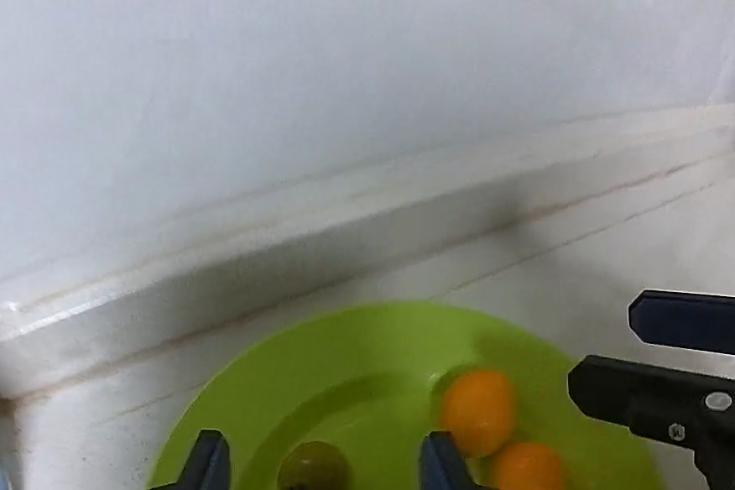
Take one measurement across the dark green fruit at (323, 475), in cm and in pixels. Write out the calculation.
Real span ≈ 2.7 cm
Endpoints: (279, 472), (350, 477)
Span in pixels = sqrt((350 - 279)^2 + (477 - 472)^2) = 71 px
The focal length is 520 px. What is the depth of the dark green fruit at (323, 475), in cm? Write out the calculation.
Distance from the camera = focal length * real span / span in pixels = 520 * 2.7 / 71 = 19.8 cm
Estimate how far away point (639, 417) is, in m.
0.114
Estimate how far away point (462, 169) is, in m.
0.270
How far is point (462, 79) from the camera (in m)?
0.230
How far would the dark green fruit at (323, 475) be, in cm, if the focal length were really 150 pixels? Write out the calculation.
Distance from the camera = focal length * real span / span in pixels = 150 * 2.7 / 71 = 5.7 cm
